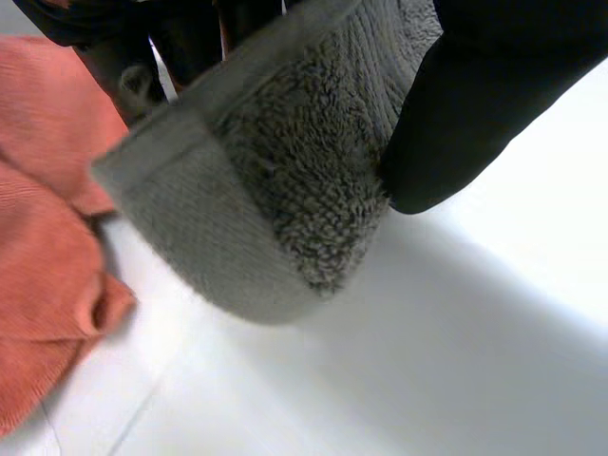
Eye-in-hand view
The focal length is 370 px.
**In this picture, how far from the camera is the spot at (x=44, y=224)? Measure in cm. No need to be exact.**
26 cm

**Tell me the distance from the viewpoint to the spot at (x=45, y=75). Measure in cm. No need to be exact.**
26 cm

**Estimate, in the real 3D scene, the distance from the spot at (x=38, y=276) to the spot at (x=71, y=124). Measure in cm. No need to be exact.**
11 cm

